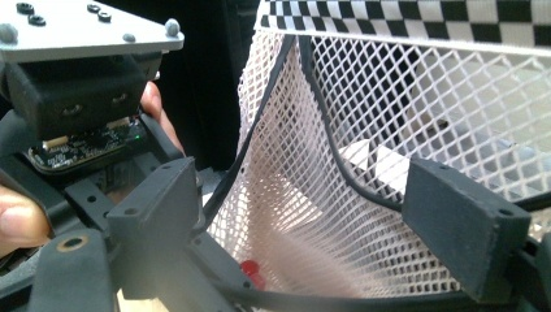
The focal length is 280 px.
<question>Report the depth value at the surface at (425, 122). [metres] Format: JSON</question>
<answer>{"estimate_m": 0.119}</answer>
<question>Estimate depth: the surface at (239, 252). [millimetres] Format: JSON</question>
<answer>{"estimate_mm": 231}</answer>
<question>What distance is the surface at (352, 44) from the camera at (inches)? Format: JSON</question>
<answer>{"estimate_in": 5.5}</answer>
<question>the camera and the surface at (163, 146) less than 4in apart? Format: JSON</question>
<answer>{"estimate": false}</answer>
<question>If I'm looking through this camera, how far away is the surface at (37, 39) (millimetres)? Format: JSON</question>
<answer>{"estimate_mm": 88}</answer>
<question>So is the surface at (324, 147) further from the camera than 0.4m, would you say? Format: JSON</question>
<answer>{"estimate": false}</answer>
